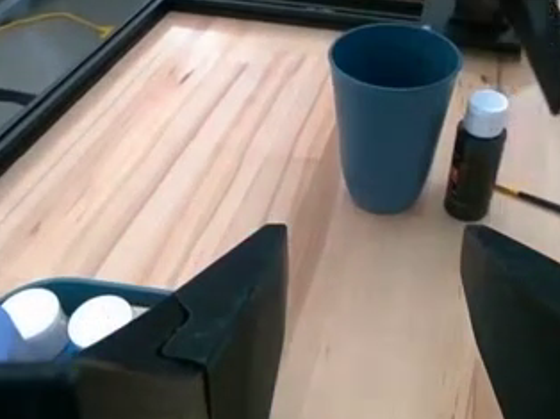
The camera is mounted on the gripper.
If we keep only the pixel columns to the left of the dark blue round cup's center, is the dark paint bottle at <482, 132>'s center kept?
No.
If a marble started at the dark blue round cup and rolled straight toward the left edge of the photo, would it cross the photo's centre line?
Yes.
